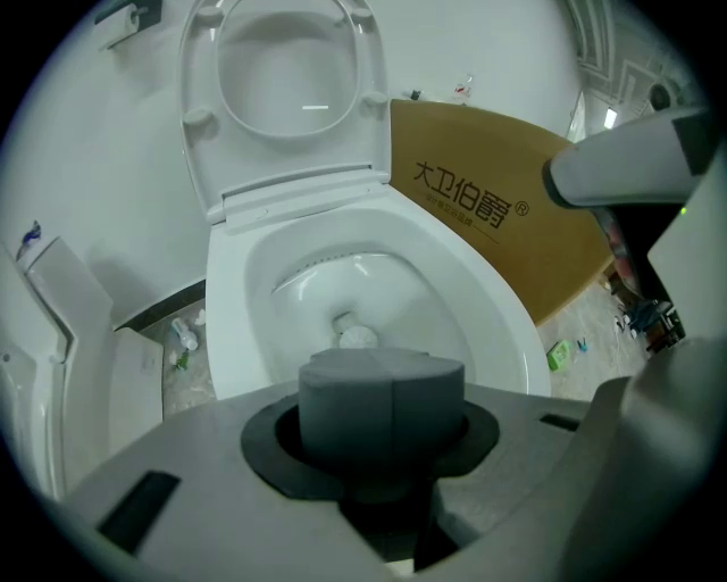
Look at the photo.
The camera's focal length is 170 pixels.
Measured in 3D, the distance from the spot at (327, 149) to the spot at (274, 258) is 9 in.
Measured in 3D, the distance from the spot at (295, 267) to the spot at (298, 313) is 4 in.
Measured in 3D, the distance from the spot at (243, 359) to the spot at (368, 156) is 16 in.
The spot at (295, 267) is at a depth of 13 in.
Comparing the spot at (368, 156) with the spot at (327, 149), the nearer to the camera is the spot at (327, 149).
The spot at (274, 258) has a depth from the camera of 10 in.
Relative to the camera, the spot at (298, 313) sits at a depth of 13 in.
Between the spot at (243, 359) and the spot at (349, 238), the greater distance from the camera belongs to the spot at (349, 238).
